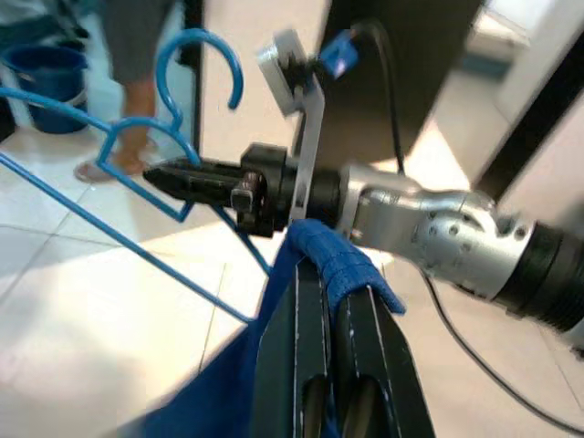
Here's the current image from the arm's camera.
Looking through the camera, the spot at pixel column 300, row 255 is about 10.1 centimetres away.
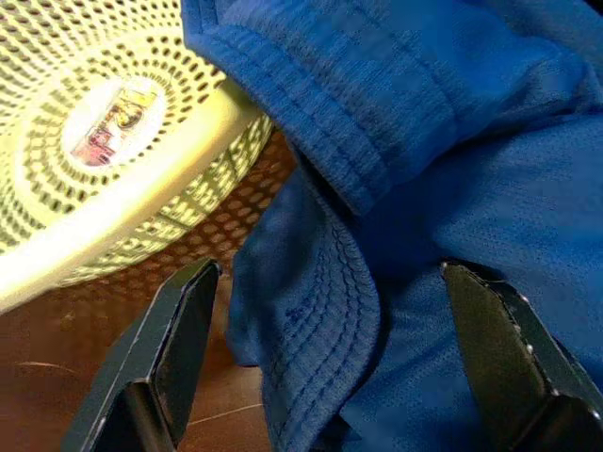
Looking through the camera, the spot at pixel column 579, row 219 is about 9.1 centimetres away.
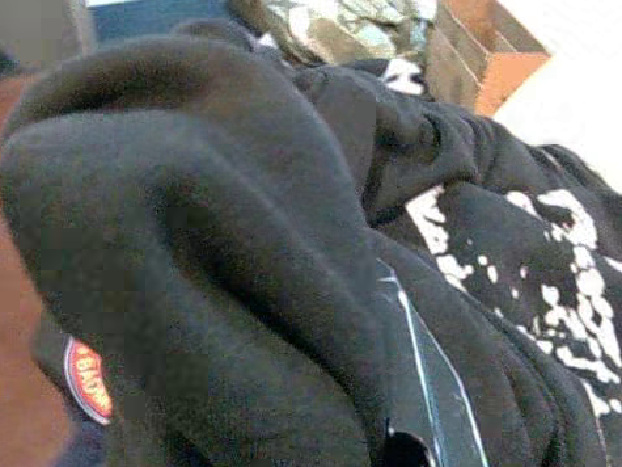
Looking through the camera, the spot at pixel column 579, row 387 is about 12.1 centimetres away.
